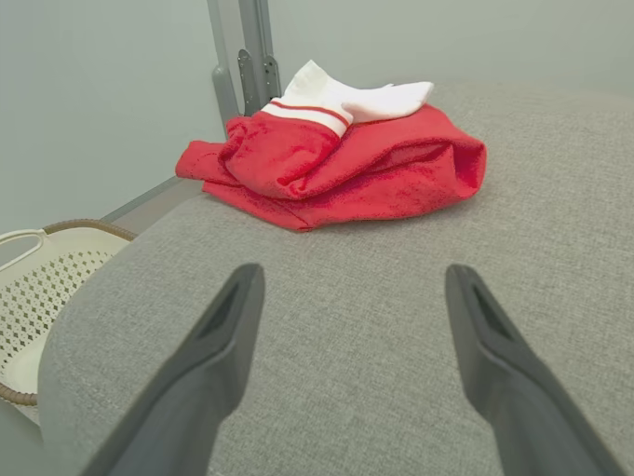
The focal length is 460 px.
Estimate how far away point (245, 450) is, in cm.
18.1
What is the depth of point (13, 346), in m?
0.55
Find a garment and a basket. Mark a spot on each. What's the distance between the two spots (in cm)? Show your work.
Garment: at (351, 167), depth ~ 24.9 cm
Basket: at (17, 296), depth ~ 55.0 cm
Gap in the image plane ~ 41.7 cm
Depth gap = 55.0 - 24.9 = 30.1 cm
Total distance = sqrt(gap in the image plane**2 + depth gap**2) = sqrt(41.7**2 + 30.1**2) = 51.4 cm
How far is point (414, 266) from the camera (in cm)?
23.1
